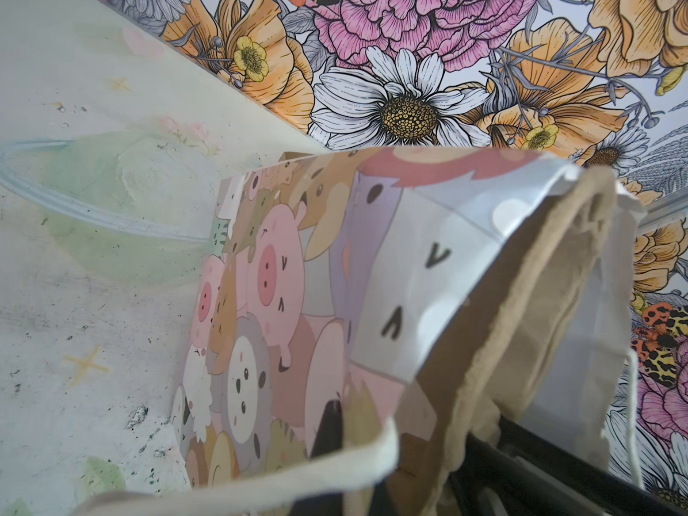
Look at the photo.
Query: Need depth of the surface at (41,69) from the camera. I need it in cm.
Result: 32.9 centimeters
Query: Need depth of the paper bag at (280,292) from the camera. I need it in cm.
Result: 15.1 centimeters
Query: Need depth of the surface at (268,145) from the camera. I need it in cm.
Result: 48.8 centimeters
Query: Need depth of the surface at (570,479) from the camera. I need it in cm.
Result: 10.7 centimeters
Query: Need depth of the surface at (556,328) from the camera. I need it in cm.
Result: 13.8 centimeters
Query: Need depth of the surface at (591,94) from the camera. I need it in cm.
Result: 49.5 centimeters
